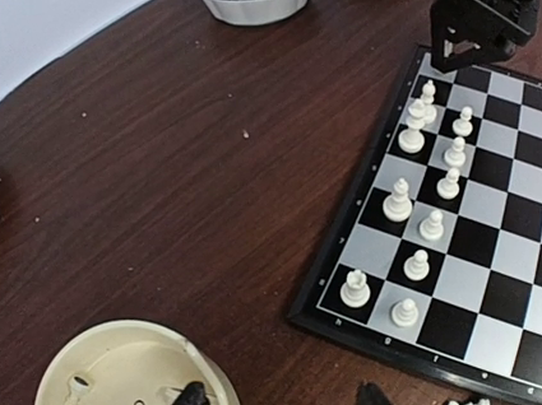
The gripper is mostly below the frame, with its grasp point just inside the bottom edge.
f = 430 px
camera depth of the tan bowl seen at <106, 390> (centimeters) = 24
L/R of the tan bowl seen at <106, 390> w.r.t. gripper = left
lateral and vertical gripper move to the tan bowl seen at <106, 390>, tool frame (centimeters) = 11 to the left, 14 down
